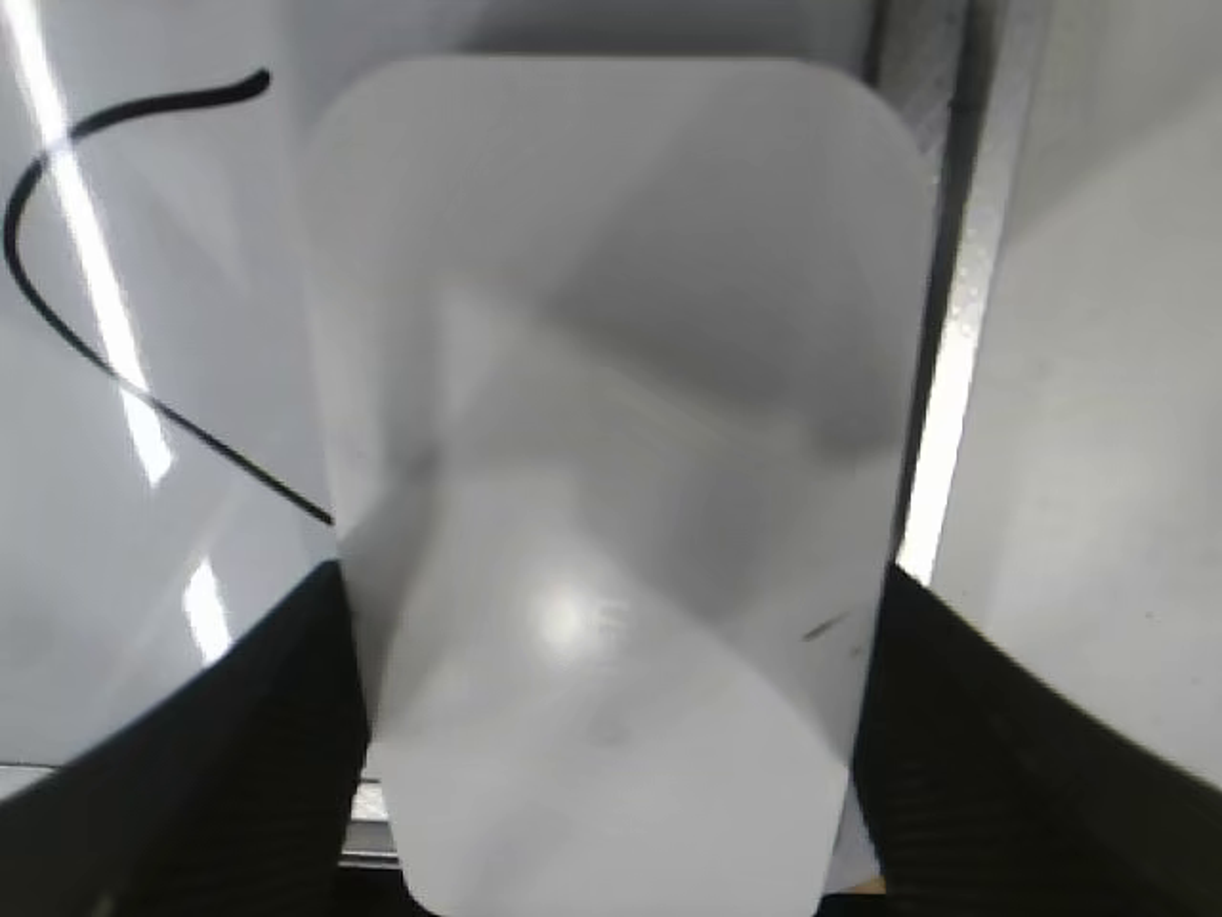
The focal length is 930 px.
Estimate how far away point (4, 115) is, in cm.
11.2
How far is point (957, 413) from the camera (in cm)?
13.1
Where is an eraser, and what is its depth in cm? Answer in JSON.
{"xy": [608, 480], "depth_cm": 9.5}
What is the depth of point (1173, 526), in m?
0.150
